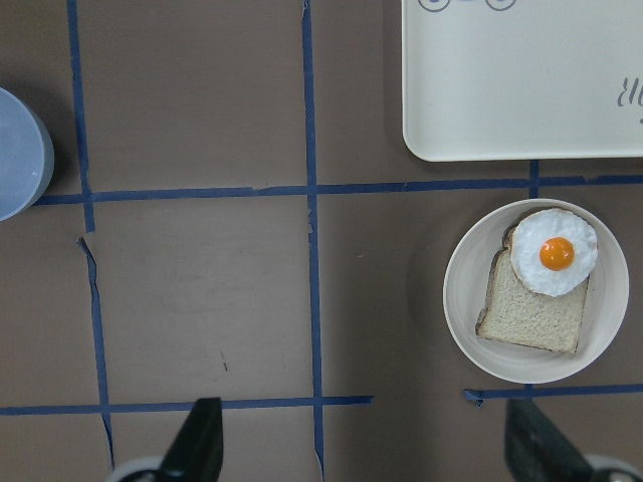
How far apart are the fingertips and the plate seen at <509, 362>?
roughly 414 millimetres

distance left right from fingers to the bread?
Should be 199 millimetres to the right.

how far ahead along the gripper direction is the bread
Roughly 339 millimetres ahead of the tips.

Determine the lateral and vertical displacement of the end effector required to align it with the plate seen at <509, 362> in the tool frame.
It's 194 millimetres to the right and 113 millimetres down.

